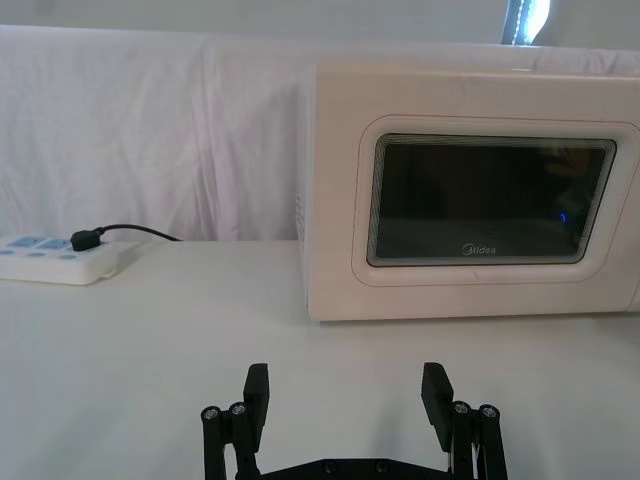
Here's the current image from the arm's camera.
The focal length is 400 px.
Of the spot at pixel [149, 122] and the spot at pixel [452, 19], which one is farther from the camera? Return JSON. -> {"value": "spot at pixel [452, 19]"}
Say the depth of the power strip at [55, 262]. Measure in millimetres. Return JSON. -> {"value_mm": 471}
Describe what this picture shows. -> A pale pinkish Midea microwave sits on a white surface in front of a white cloth, with a white power strip to the left and a black gripper at the bottom.
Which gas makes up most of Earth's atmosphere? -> Nitrogen
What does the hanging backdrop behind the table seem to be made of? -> Fabric
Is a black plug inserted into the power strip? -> Yes, it is.
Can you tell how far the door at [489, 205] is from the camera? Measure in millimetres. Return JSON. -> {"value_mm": 373}
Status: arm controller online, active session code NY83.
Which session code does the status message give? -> The active session code is NY83.
